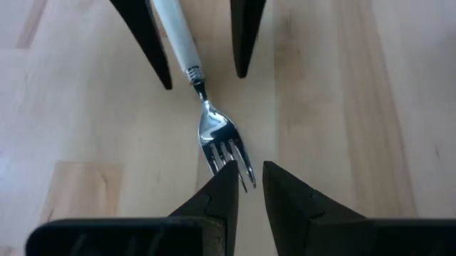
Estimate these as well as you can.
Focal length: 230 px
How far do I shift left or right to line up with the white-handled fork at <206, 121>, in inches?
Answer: Best guess: 1.0 inches to the left.
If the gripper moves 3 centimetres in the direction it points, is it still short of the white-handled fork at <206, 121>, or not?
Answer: Yep
